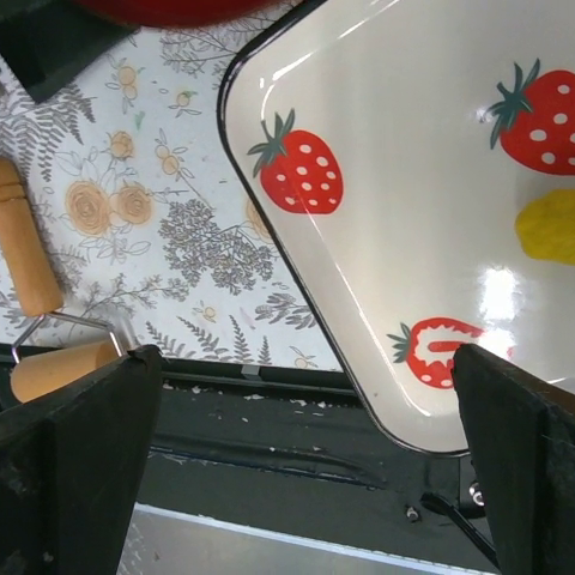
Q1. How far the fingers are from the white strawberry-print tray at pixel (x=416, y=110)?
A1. ~0.176 metres

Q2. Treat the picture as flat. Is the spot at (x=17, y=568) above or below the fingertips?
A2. below

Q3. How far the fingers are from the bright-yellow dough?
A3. ~0.181 metres

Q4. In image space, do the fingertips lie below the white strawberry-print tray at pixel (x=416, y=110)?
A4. yes

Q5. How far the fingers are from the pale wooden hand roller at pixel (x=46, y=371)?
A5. ~0.314 metres

